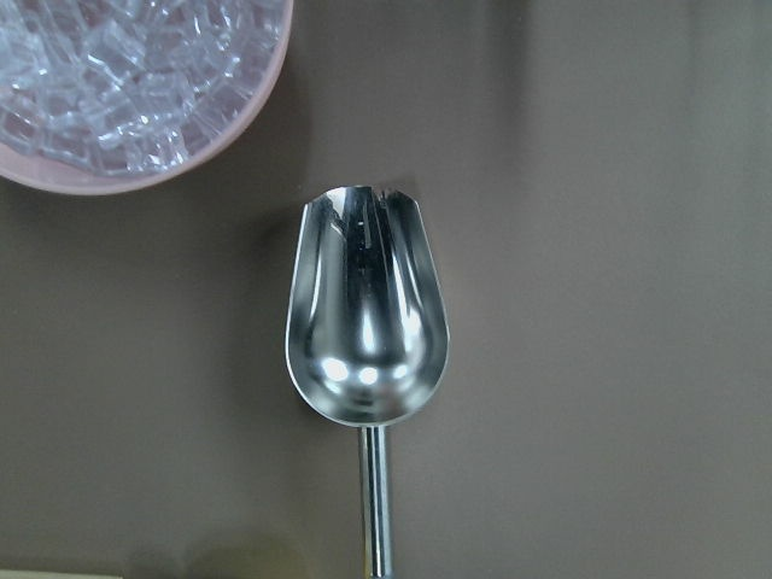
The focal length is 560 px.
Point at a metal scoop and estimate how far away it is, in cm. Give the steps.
Position in the image: (366, 320)
Edges: (289, 372), (434, 390)
Apparent size = √((434 − 289)² + (390 − 372)²) = 146 px
True size ≈ 9.0 cm
Depth = focal length × true size / apparent size = 560 × 9.0 / 146 = 34.5 cm
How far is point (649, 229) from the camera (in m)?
0.367
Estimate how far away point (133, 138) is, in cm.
29.9
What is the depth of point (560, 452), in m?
0.386
